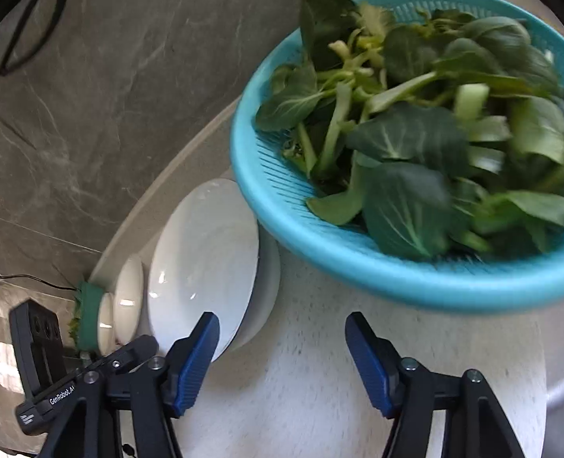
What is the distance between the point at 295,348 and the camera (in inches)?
5.94

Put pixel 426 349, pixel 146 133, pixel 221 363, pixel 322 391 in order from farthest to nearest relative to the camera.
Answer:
pixel 146 133 → pixel 221 363 → pixel 322 391 → pixel 426 349

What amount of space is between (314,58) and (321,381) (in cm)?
21.5

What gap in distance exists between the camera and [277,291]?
174 millimetres

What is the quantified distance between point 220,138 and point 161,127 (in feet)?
0.22

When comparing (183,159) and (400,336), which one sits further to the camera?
(183,159)

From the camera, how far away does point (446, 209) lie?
0.223 feet

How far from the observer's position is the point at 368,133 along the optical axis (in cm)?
9.4

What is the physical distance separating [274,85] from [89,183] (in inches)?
10.79

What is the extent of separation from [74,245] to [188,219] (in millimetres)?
338

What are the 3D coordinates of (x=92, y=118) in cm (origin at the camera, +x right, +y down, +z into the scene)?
(-19.7, -12.5, 17.7)

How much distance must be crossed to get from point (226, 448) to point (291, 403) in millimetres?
97

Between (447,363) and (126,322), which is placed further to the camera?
(126,322)

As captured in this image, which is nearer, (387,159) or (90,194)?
(387,159)

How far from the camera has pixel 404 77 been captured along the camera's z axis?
91 millimetres

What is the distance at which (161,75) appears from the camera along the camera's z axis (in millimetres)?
170

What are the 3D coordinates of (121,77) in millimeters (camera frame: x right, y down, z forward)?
(-148, -148, 156)

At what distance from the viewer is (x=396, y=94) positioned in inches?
3.56

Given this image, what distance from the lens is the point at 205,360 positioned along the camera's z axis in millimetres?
85

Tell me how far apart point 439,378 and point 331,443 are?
101 millimetres

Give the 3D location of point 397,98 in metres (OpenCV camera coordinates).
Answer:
(0.053, -0.062, 0.091)

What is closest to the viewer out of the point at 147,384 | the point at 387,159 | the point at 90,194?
the point at 147,384

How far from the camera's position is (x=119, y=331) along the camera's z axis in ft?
0.80
